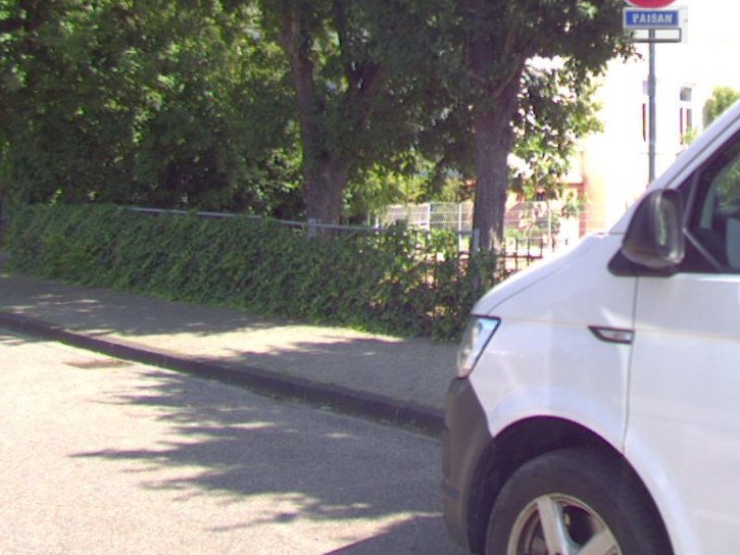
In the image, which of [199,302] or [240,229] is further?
[240,229]

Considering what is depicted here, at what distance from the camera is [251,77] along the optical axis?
769 inches

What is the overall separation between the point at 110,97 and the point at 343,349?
8269 mm

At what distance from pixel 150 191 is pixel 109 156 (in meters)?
0.86

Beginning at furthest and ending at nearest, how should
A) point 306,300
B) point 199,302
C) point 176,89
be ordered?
point 176,89, point 199,302, point 306,300

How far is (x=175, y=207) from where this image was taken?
1871 cm

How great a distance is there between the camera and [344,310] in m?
10.5

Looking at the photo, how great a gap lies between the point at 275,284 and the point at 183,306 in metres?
1.84

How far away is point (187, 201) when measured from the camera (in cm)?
1809

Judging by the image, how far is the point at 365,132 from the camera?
12.7 metres

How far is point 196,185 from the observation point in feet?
55.4

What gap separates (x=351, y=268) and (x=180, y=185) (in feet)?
26.4

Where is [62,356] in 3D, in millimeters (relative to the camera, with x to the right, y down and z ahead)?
(-3227, 772, 12050)

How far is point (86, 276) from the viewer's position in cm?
1504

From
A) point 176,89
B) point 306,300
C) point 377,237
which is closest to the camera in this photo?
point 306,300

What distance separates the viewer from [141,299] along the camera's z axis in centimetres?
1369

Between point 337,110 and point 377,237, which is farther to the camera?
point 377,237

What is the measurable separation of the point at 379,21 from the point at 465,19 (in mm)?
1414

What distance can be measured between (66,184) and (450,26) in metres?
9.31

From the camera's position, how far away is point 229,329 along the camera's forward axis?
12101 millimetres

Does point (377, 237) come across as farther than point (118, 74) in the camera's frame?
Yes

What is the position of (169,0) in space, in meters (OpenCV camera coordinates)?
(-2.43, -3.33, 12.90)

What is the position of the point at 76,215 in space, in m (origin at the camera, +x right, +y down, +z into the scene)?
(-4.64, -1.03, 17.65)
